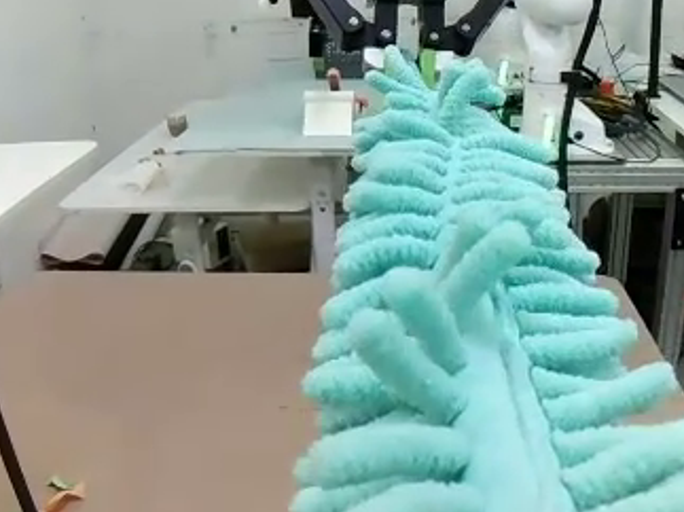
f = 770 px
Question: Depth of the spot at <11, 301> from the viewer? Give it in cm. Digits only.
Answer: 69.2

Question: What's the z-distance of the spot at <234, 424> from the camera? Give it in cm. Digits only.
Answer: 50.7

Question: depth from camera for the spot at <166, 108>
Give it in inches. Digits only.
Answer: 127.0

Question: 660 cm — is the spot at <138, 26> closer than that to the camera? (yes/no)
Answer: Yes

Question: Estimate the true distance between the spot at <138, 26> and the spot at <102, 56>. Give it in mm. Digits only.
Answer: 208

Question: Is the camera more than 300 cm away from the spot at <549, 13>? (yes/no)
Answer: No

